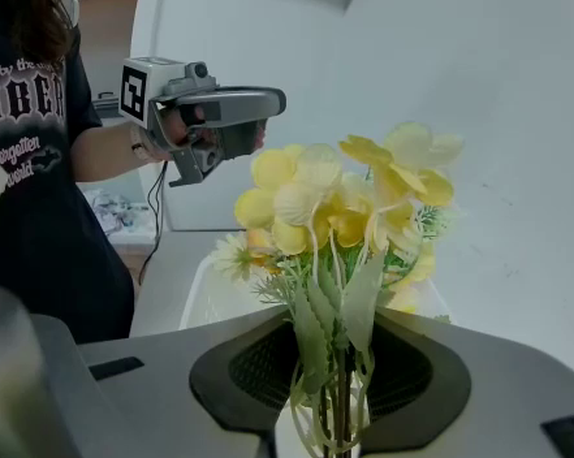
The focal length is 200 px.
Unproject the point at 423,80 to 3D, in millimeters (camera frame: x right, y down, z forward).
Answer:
(310, -355, 314)

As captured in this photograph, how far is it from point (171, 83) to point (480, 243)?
507 mm

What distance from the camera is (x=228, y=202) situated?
115.3cm

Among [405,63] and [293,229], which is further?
[405,63]

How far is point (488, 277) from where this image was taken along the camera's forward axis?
226 mm

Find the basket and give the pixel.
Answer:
(208, 282)

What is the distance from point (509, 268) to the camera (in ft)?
0.618

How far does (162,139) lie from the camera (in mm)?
193

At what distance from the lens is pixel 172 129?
0.195 meters

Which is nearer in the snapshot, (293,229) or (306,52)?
(293,229)

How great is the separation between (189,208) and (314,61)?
3.529 ft

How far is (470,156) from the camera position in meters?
0.244

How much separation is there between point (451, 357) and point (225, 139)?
0.935 feet

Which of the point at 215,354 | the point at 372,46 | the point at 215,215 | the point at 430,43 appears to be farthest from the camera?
the point at 215,215

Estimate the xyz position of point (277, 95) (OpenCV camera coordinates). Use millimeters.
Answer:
(-14, -126, 165)

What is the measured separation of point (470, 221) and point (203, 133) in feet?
1.472

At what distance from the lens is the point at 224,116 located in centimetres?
17.4

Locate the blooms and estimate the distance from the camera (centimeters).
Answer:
[337, 203], 9.0 centimeters

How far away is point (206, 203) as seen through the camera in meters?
1.170
